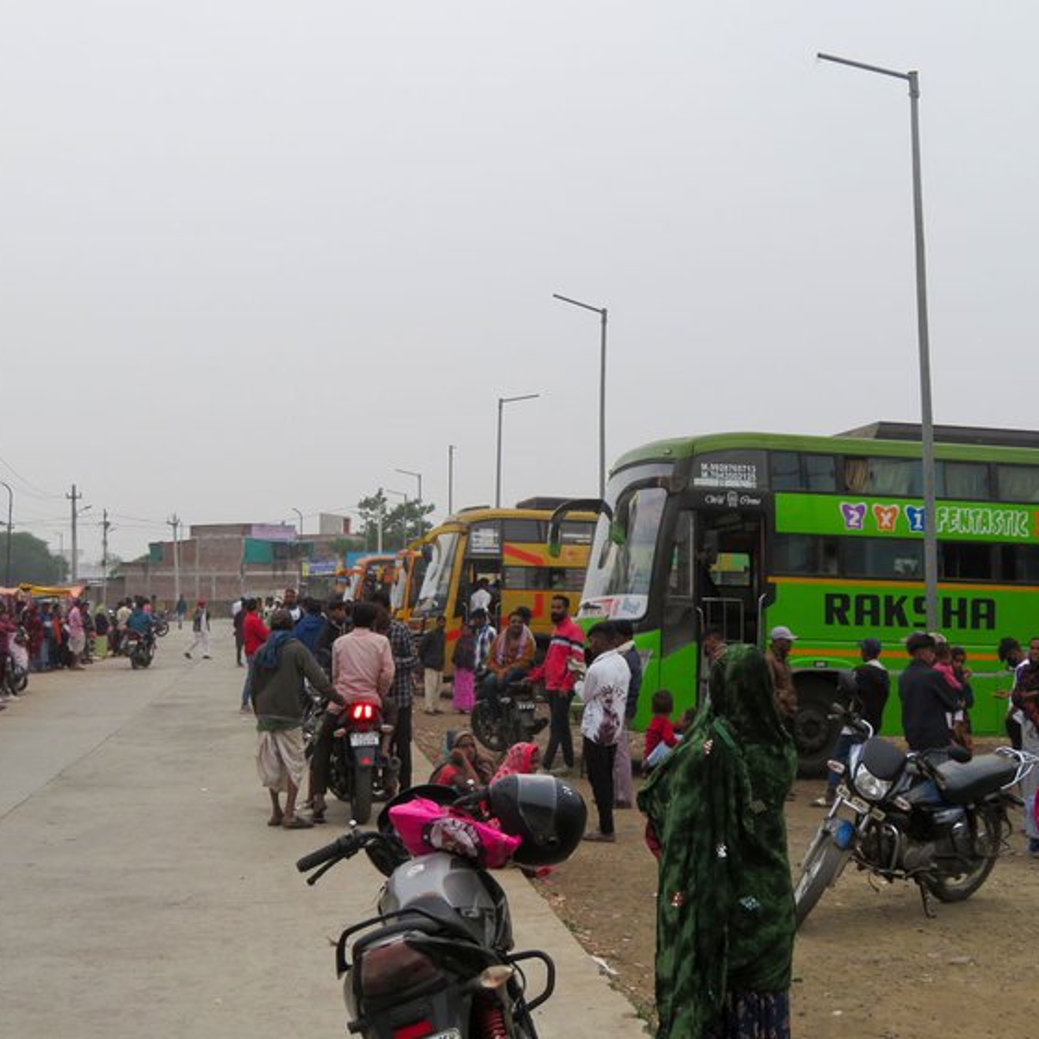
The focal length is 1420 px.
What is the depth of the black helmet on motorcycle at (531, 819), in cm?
408.6
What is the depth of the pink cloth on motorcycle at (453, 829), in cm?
402.3
